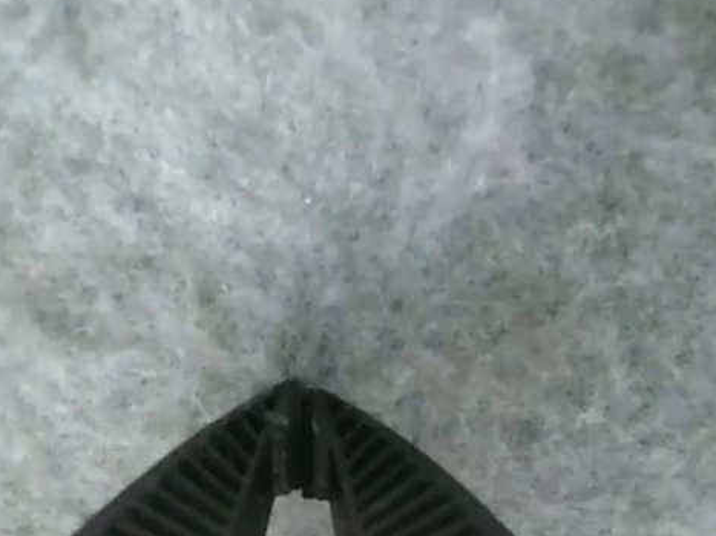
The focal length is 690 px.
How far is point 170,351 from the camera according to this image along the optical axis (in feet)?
0.369

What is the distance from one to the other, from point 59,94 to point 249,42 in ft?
0.096

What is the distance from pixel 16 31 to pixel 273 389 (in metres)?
0.066

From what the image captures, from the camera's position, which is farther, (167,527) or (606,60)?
(606,60)

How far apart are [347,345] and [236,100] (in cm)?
4.3

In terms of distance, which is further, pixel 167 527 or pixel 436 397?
pixel 436 397

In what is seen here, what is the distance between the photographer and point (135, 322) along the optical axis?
0.364ft

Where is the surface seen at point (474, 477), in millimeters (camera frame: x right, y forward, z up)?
(21, 124, -37)

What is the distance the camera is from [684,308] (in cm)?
12.1

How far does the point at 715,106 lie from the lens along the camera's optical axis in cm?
11.4

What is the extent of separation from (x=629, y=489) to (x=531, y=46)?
3.12 inches

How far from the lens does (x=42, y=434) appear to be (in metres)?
0.113

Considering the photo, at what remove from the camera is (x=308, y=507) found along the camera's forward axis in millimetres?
119

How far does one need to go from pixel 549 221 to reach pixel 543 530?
5.7 cm

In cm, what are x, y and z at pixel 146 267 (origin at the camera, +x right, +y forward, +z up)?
(-3.4, 11.0, 0.0)

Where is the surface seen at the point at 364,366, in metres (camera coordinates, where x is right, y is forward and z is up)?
(0.001, 0.117, -0.017)

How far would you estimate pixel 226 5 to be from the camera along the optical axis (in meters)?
0.103

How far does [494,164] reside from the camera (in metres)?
0.112

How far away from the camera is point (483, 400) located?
0.121m

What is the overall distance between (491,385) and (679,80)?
5.7cm
